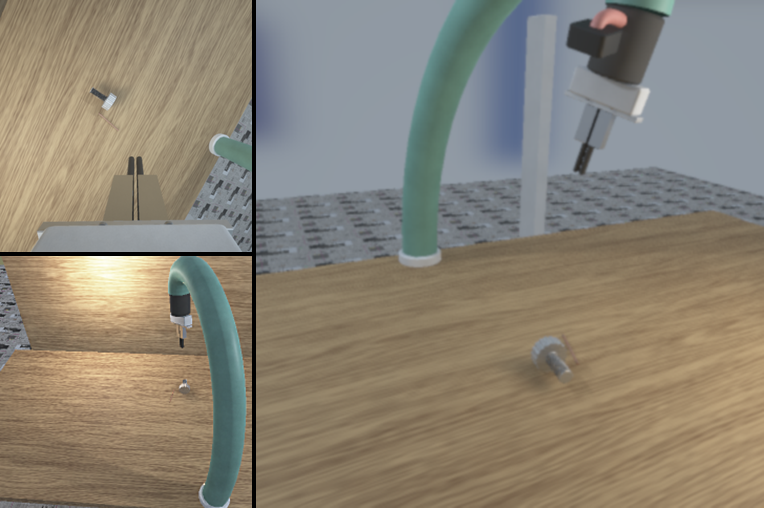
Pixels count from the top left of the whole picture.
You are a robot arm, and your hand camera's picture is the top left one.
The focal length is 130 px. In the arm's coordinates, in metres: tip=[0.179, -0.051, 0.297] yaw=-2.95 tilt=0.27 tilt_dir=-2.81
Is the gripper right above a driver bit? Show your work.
Driver bit: at (108, 122)
Going straight down, the gripper lands at: (112, 121)
Offset right in the picture ≈ -0.010 m
Offset up in the picture ≈ 0.000 m
Picture right, in the arm's axes = (cos(yaw), sin(yaw)) = (cos(-2.95), sin(-2.95)) = (-0.982, -0.190)
Picture up, in the arm's axes = (-sin(yaw), cos(yaw)) = (0.190, -0.982)
Move = offset right × picture right + offset up × picture up = -0.010 × (-0.982, -0.190) + 0.000 × (0.190, -0.982) = (0.010, 0.002) m
Goal = tip + move = (0.179, -0.051) + (0.010, 0.002) = (0.189, -0.049) m
Distance to move = √(0.010² + 0.002²) = 0.010 m
Lined up (within 0.02 m)? 0.010 < 0.02, so yes
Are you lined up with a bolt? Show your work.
Bolt: at (107, 100)
Going straight down, the gripper lands at: (112, 121)
Offset right in the picture ≈ -0.015 m
Offset up in the picture ≈ 0.066 m
Picture right, in the arm's axes = (cos(yaw), sin(yaw)) = (cos(-2.95), sin(-2.95)) = (-0.982, -0.190)
Picture up, in the arm's axes = (-sin(yaw), cos(yaw)) = (0.190, -0.982)
Move = offset right × picture right + offset up × picture up = -0.015 × (-0.982, -0.190) + 0.066 × (0.190, -0.982) = (0.027, -0.062) m
Goal = tip + move = (0.179, -0.051) + (0.027, -0.062) = (0.206, -0.113) m
Distance to move = √(0.027² + (-0.062)²) = 0.068 m
Lined up (within 0.02 m)? 0.068 ≥ 0.02, so no
